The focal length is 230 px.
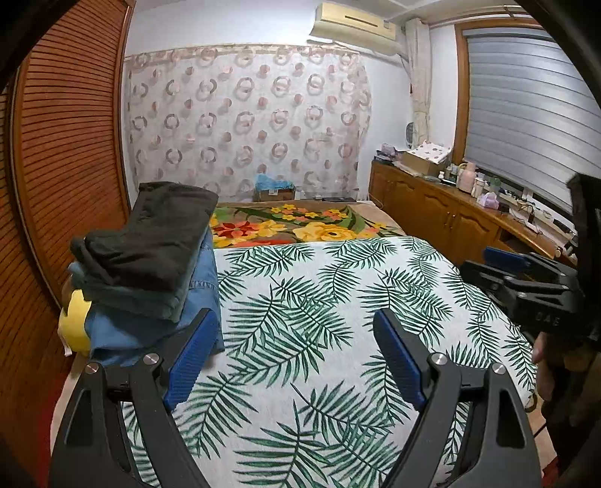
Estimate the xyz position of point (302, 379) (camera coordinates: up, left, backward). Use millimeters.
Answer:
(-138, -8, -226)

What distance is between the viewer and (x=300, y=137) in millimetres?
1859

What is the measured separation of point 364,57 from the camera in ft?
5.012

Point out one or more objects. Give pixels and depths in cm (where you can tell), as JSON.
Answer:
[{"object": "palm-leaf sheet", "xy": [319, 300], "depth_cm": 33.9}, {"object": "slatted wooden wardrobe", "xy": [64, 150]}, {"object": "flowered blanket", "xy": [293, 225], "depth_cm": 118.0}, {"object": "wooden cabinet", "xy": [451, 214], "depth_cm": 129.1}]

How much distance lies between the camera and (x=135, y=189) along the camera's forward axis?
174.3cm

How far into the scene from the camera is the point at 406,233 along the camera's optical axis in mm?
1759

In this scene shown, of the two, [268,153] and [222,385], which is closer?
[222,385]

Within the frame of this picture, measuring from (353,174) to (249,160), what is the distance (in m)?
0.973

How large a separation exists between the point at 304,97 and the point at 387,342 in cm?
209.4

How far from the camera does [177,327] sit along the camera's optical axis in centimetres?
19.9

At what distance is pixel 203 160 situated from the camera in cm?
177.6

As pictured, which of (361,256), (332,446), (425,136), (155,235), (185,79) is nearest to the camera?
(332,446)

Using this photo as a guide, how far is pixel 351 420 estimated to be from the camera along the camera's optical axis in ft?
0.600

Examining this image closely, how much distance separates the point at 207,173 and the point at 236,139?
395 mm

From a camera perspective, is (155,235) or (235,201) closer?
(155,235)

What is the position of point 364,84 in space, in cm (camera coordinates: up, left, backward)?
(154.9, -64.0, -166.8)

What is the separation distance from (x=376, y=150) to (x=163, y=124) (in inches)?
77.99

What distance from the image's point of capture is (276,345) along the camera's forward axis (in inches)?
10.42
